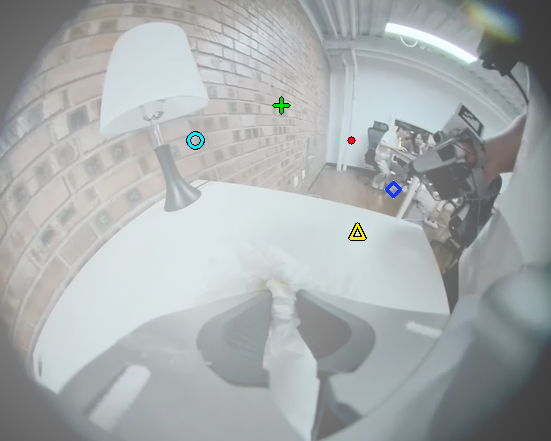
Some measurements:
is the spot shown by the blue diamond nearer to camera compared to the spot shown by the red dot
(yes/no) Yes.
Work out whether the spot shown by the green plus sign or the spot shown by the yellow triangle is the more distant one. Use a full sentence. Of the spot shown by the green plus sign and the spot shown by the yellow triangle, the camera is farther from the spot shown by the green plus sign.
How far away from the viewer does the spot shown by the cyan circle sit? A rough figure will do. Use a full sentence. In this image, the depth of the spot shown by the cyan circle is roughly 34 cm.
